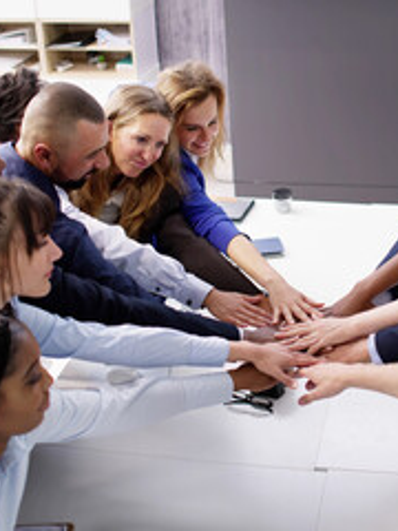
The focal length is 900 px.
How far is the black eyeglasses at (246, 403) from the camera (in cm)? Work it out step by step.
Edge pixels: (225, 402), (273, 413)
Real size ≈ 10.9 cm
Size in the image = sqrt((273 - 225)^2 + (413 - 402)^2) = 49 px
Depth = focal length * real size / size in the image = 900 * 10.9 / 49 = 200.2 cm
